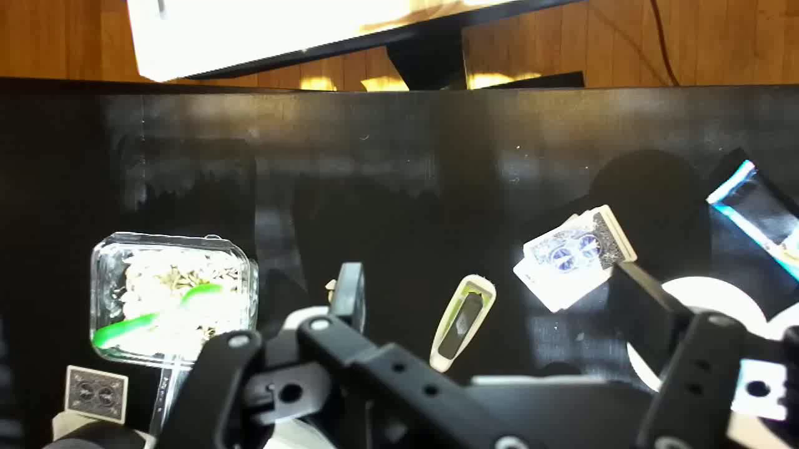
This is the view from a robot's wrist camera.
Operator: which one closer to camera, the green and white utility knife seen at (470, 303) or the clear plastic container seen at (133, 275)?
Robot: green and white utility knife
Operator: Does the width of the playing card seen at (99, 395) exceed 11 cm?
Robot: No
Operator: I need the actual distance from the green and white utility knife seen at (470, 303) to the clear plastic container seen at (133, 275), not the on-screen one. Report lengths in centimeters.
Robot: 39.4
